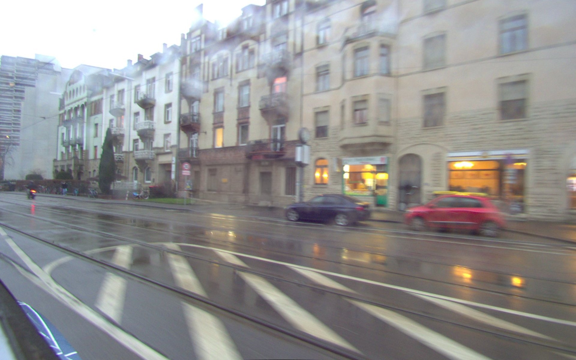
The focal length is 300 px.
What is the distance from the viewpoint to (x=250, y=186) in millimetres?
26949

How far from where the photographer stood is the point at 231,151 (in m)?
28.3

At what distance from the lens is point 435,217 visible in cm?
1217

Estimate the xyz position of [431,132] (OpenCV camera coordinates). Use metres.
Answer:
(8.86, -2.68, 17.87)

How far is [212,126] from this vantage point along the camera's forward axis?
3008 cm

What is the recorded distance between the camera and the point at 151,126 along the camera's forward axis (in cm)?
3565

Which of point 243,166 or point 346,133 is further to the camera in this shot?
point 243,166

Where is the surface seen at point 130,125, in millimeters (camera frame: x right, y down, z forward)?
(-20687, -6994, 40497)

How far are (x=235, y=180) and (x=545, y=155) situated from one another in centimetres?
2529

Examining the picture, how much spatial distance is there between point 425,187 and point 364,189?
6.94m

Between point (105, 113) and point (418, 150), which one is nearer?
point (418, 150)

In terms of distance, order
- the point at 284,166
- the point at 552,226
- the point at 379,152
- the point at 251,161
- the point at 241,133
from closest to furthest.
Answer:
the point at 552,226
the point at 379,152
the point at 284,166
the point at 251,161
the point at 241,133

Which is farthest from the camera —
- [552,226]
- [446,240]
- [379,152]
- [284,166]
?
[284,166]

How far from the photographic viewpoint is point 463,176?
2148 centimetres

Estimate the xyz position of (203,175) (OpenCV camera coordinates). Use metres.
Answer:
(-8.16, -0.35, 30.59)

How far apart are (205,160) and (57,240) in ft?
76.3

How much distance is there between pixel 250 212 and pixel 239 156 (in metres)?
9.30

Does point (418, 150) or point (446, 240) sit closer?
point (446, 240)

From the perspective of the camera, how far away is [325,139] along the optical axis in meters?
22.2

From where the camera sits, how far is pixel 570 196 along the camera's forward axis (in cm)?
1419

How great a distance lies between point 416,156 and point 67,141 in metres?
58.8

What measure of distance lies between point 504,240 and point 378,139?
9574mm

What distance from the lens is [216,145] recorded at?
30.3 meters
